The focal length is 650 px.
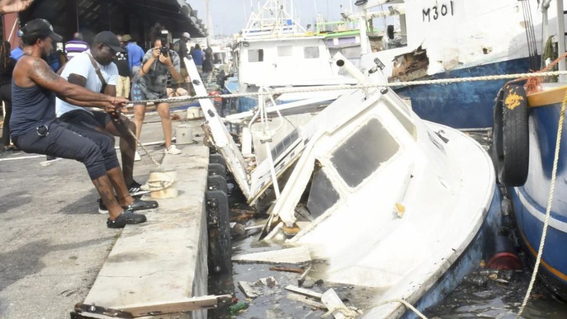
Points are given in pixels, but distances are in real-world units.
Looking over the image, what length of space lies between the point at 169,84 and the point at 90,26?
348 centimetres

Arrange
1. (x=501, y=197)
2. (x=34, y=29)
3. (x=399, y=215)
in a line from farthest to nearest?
(x=501, y=197) > (x=399, y=215) > (x=34, y=29)

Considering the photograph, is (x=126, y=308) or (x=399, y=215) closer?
(x=126, y=308)

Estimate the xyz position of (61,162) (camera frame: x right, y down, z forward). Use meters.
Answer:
(-3.13, 0.04, 9.12)

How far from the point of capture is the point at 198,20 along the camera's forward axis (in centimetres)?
3200

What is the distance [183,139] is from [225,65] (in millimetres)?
40081

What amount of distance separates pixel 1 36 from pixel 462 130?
391 inches

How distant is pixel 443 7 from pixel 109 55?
10.2m

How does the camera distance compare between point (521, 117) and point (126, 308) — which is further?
point (521, 117)

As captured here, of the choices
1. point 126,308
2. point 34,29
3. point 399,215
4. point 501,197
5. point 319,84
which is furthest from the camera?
point 319,84

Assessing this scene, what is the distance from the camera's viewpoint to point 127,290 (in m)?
3.66

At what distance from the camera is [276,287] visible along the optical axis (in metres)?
5.93

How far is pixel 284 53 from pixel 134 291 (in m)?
13.8

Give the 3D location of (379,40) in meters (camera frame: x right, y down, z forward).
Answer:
(3.21, -3.99, 21.62)

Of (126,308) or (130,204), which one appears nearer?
(126,308)

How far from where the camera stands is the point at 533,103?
5711mm

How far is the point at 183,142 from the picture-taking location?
32.5 feet

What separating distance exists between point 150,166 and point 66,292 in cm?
453

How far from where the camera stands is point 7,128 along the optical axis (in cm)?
1040

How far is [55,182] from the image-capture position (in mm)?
7543

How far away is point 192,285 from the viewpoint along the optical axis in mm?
3900

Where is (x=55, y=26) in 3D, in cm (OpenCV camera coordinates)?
(-626, -364, 1775)

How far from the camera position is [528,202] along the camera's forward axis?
20.7 ft
